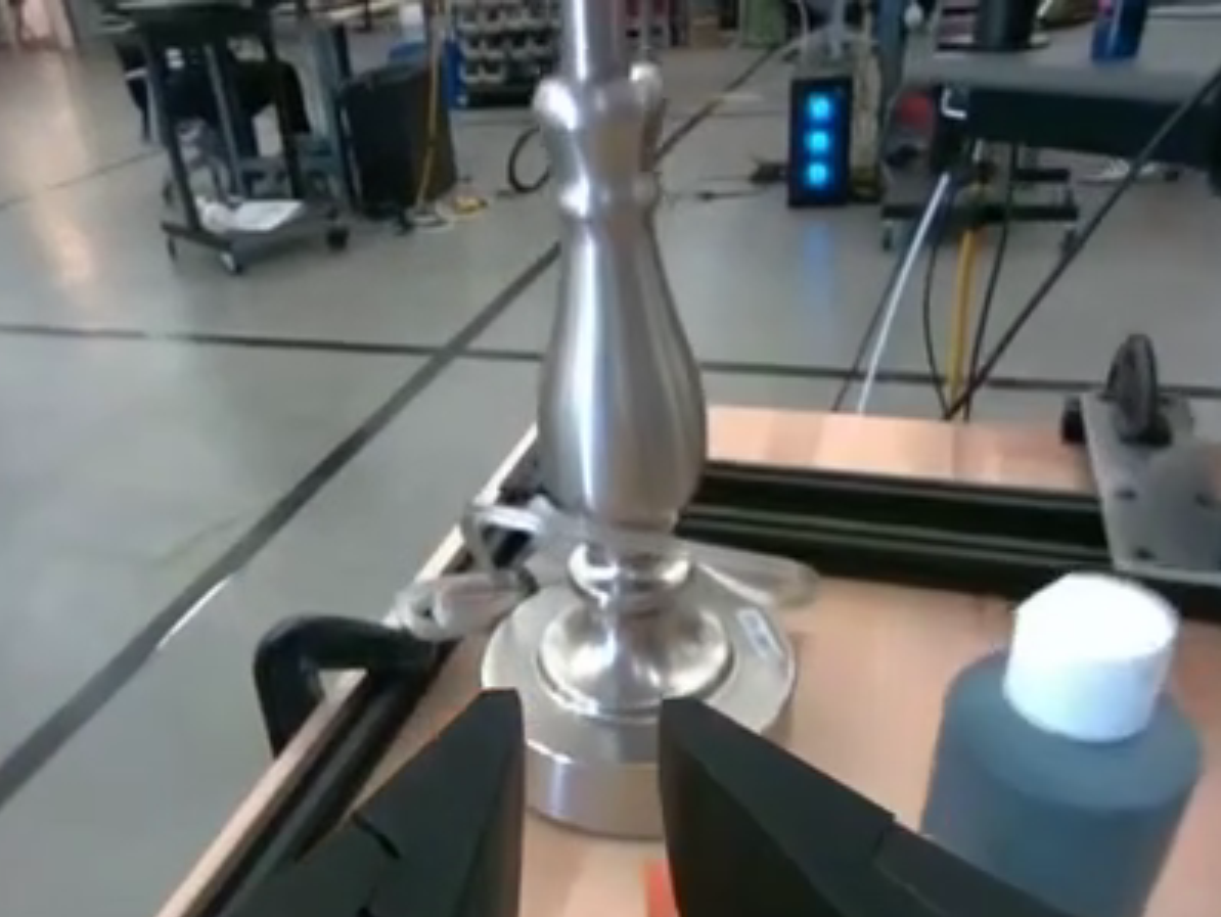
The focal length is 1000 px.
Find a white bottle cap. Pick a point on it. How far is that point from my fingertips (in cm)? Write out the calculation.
Where the fingertips would meet: pixel (591, 734), depth ≈ 11.0 cm
White bottle cap: pixel (1093, 633), depth ≈ 19.2 cm
Ahead = object depth − fingertip depth = 19.2 − 11.0 = 8.2 cm
Right of the fingertips ≈ 10.5 cm
Down from the fingertips ≈ -0.5 cm
Straight-line distance = √(ahead² + right² + down²) = √(8.2² + 10.5² + (-0.5)²) = 13.3 cm
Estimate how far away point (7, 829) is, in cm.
154.3
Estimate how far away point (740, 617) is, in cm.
40.2
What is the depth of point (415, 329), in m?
3.145
